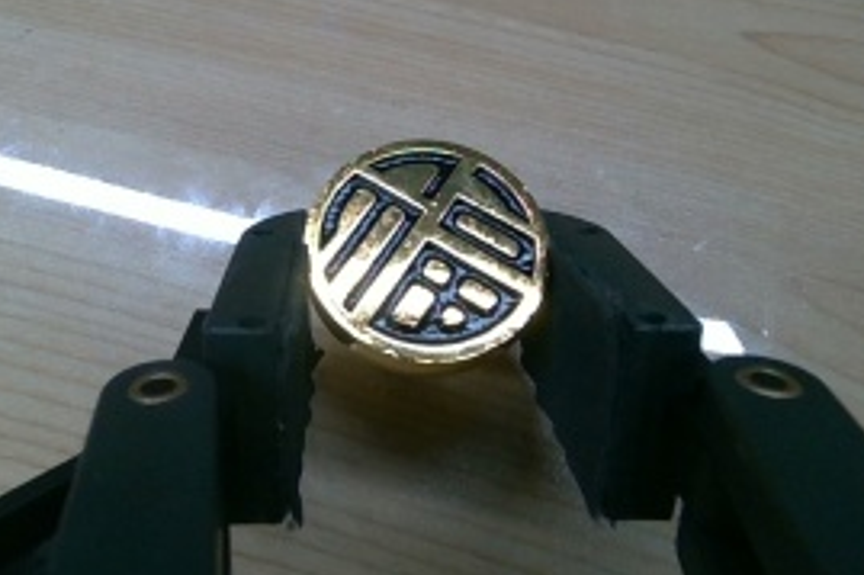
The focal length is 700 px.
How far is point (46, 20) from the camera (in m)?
0.148
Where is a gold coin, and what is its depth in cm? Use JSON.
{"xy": [422, 232], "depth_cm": 8.7}
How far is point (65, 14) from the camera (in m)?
0.149
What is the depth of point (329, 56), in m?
0.145
